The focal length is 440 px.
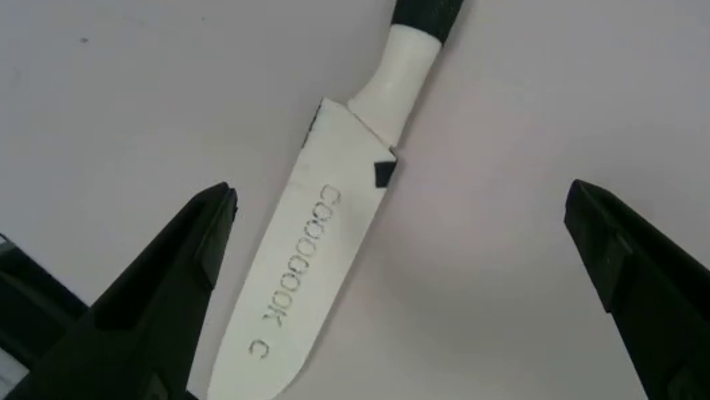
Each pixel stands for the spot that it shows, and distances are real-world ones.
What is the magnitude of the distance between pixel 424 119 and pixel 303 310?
0.097 meters

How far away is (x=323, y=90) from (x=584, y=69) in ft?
0.356

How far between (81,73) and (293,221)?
0.377 feet

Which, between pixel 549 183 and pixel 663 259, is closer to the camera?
pixel 663 259

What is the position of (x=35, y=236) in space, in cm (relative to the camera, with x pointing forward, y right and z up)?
(20.8, -14.8, -1.7)

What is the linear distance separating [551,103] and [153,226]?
0.600 ft

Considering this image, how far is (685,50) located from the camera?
172 mm

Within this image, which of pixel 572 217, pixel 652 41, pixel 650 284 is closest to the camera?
pixel 650 284

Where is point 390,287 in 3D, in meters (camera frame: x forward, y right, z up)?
(0.195, 0.016, -0.040)

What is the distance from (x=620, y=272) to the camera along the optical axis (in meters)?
0.092

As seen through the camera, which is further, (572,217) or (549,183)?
(549,183)

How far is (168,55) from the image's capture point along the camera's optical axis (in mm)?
191

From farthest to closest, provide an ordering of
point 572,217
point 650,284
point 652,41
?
point 652,41 → point 572,217 → point 650,284

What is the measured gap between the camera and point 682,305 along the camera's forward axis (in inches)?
2.95

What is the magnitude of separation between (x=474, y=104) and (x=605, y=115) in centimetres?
5.5

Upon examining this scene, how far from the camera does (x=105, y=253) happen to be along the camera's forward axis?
8.10 inches

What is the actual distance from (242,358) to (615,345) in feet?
0.548

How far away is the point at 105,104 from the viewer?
0.196 meters

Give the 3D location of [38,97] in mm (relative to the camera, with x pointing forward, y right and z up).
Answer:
(199, -140, 45)

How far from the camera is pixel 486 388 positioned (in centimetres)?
19.8

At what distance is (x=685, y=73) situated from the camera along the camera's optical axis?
0.569ft

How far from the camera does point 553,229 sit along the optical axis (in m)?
0.186

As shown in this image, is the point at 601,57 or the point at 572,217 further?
the point at 601,57
